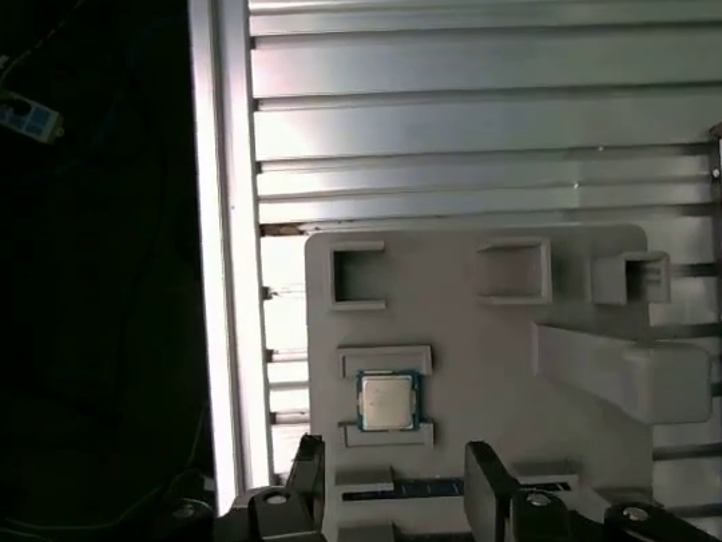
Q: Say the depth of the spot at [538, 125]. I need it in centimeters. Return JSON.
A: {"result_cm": 34.3}
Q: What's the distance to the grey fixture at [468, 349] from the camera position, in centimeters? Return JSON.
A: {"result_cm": 33.1}
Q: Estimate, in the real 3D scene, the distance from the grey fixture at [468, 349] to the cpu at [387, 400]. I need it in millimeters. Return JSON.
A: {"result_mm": 61}
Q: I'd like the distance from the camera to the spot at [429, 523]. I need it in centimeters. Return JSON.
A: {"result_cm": 32.5}
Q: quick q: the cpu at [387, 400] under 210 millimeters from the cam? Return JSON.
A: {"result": false}
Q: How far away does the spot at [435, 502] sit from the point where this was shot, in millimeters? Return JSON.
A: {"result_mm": 324}
